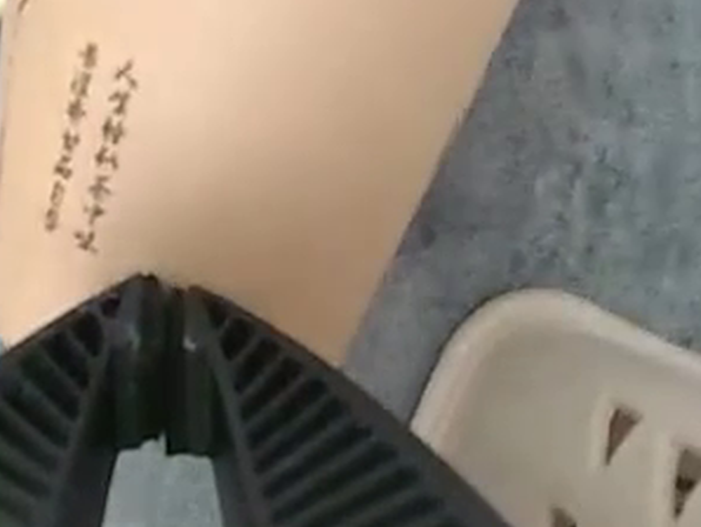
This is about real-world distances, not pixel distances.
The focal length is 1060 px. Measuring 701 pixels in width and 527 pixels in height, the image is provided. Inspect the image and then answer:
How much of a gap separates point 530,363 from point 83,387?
3.31 inches

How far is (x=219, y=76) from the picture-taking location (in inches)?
4.58

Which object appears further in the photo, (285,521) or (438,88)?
(438,88)

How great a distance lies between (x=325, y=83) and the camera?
0.119 metres

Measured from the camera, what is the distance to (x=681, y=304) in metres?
0.198

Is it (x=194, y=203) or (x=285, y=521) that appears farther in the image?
(x=194, y=203)

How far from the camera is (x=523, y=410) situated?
0.543ft

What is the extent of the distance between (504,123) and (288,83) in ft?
0.245

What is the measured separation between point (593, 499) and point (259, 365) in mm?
47

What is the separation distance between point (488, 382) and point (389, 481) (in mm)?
84

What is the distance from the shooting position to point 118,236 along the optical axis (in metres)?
0.126

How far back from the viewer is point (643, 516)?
12.8 centimetres

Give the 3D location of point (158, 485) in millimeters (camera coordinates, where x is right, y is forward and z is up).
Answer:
(-32, 179, -37)

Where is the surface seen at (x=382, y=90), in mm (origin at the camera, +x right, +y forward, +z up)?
(4, 123, 20)

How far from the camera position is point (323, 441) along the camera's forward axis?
0.105 metres

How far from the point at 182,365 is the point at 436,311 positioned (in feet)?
0.247

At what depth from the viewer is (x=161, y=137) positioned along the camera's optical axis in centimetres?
12.0

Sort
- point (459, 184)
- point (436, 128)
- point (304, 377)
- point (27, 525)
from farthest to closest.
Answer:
1. point (459, 184)
2. point (436, 128)
3. point (304, 377)
4. point (27, 525)

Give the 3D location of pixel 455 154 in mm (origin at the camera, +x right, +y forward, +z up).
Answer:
(18, 183, 19)

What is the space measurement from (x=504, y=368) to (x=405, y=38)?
0.077 m

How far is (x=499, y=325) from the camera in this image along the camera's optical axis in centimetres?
18.8

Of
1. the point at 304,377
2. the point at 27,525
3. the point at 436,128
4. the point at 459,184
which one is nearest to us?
the point at 27,525
